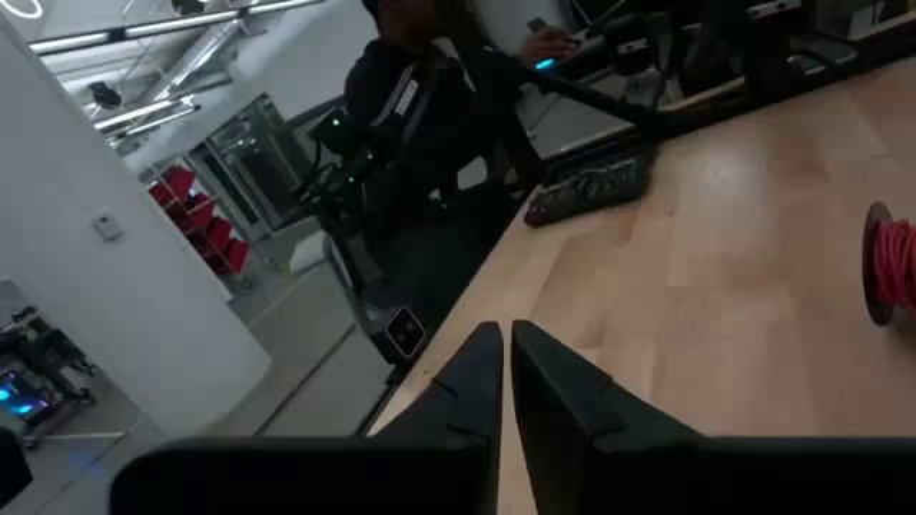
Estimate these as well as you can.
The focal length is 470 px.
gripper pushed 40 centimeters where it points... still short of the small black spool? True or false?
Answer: False.
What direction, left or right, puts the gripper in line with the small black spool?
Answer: Right.
